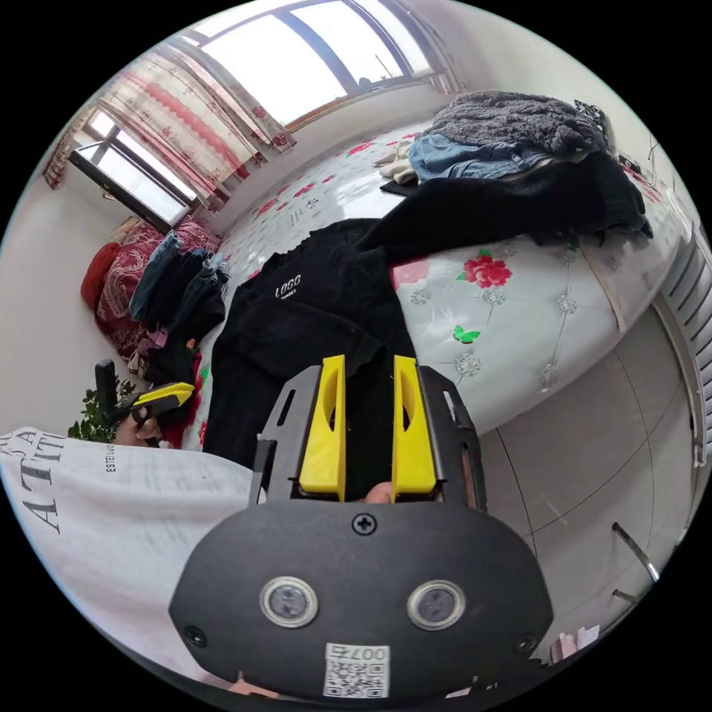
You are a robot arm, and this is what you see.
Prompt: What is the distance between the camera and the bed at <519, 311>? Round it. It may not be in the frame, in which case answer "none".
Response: 29 centimeters.

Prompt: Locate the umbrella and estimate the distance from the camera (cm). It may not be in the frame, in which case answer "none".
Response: none

